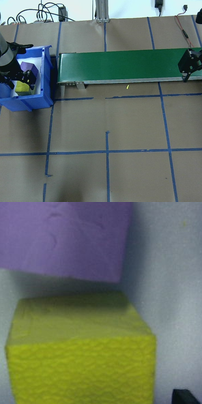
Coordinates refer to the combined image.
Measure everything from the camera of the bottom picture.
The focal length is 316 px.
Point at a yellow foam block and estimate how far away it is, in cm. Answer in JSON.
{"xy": [81, 382], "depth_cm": 14.0}
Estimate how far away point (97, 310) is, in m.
0.167
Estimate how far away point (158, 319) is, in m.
0.199
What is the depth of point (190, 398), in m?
0.130
